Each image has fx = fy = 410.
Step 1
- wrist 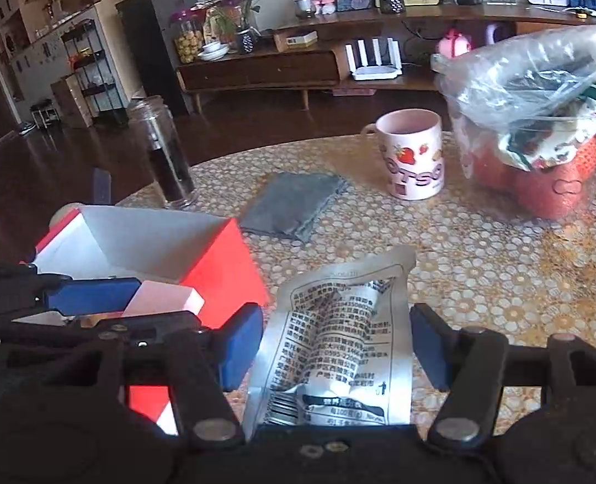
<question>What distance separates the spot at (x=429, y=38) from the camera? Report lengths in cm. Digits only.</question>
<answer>174.1</answer>
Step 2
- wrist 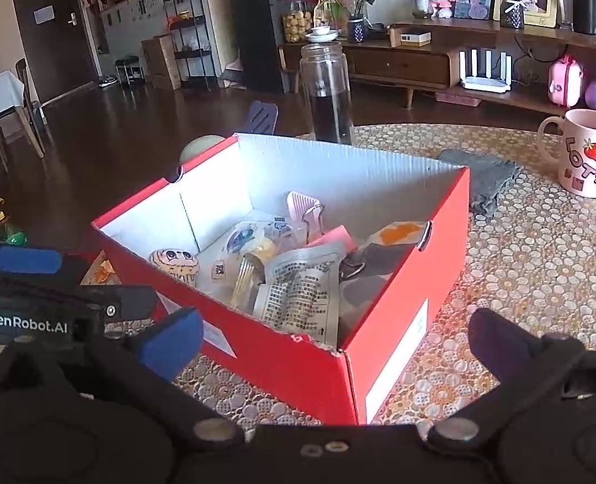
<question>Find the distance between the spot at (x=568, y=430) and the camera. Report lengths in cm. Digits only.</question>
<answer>4.8</answer>
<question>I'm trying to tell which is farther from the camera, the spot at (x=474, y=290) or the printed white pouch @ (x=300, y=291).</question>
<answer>spot at (x=474, y=290)</answer>
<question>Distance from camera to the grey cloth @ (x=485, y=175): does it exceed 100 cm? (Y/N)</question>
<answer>N</answer>
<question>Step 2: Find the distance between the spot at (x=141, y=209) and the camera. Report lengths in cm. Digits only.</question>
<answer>38.7</answer>
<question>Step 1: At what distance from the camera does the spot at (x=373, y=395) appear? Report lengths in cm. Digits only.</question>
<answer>11.2</answer>
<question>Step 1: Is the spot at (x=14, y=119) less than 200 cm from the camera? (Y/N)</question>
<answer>N</answer>
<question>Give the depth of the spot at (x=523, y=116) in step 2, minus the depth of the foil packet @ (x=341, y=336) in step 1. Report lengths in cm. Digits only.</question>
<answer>155.6</answer>
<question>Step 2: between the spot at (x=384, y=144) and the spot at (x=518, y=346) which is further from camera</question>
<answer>spot at (x=384, y=144)</answer>
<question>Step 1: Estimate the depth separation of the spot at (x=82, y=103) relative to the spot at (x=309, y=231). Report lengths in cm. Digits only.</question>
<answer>256.8</answer>
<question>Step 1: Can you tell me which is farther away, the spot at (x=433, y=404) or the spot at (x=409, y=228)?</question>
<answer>spot at (x=409, y=228)</answer>
